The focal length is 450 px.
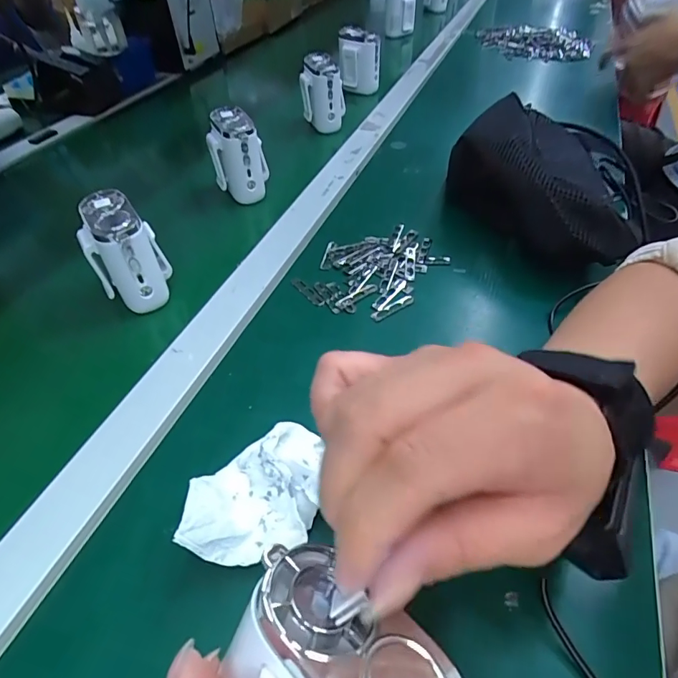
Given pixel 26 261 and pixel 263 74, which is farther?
pixel 263 74

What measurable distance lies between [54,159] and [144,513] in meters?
0.685

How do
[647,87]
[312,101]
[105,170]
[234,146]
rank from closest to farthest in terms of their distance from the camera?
[234,146] → [312,101] → [647,87] → [105,170]

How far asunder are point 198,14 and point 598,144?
727 millimetres

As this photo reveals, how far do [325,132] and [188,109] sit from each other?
1.203 ft

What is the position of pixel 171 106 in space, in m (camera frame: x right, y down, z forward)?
(-0.303, -0.422, 0.819)

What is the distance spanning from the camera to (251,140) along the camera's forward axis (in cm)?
46.9

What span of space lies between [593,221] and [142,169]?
794 millimetres

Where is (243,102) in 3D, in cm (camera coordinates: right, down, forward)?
(-22.4, -55.5, 105.8)

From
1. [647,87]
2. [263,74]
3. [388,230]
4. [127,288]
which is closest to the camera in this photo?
[127,288]

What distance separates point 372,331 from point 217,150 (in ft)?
0.893

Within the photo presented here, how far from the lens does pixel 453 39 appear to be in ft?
3.078

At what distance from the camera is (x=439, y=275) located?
16.29 inches

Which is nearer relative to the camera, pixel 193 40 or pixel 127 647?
pixel 127 647

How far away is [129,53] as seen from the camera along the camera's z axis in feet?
2.499

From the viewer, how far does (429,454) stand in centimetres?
12.0

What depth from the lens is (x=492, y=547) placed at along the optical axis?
134 millimetres

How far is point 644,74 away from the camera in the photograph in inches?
25.97

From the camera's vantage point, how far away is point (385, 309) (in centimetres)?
38.4

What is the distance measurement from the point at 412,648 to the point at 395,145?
0.588m

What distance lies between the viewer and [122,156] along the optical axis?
803 millimetres

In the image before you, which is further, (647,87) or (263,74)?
(263,74)

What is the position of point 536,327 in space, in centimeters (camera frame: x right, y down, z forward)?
(16.4, -1.0, 37.5)
